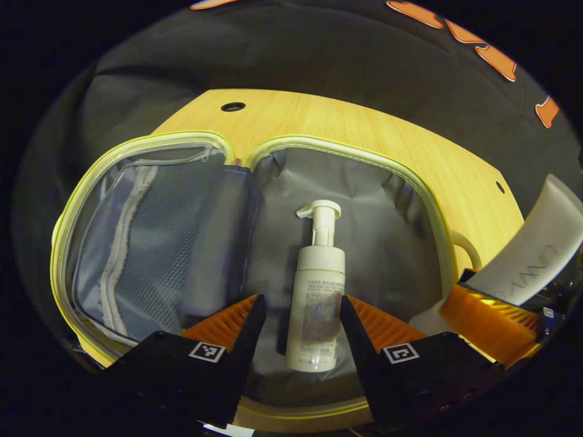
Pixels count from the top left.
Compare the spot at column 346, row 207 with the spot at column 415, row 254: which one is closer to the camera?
the spot at column 415, row 254
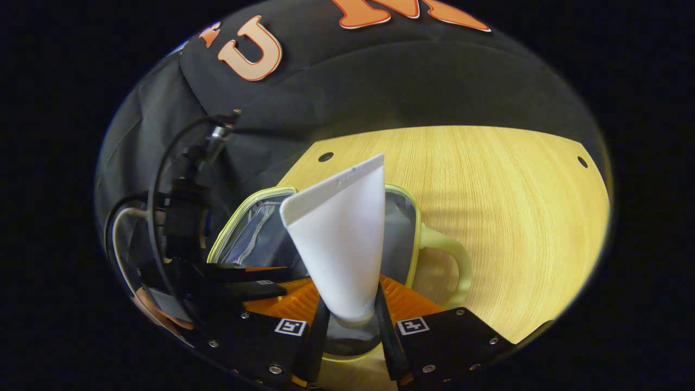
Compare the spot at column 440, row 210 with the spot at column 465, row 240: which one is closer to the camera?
the spot at column 465, row 240
